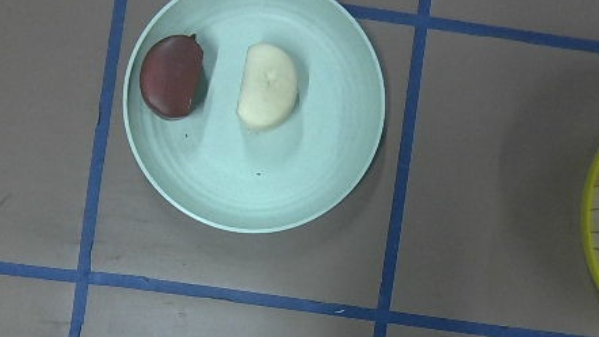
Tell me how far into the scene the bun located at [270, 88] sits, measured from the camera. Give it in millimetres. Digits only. 466
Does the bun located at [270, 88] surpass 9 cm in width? No
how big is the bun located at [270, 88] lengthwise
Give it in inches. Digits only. 2.4
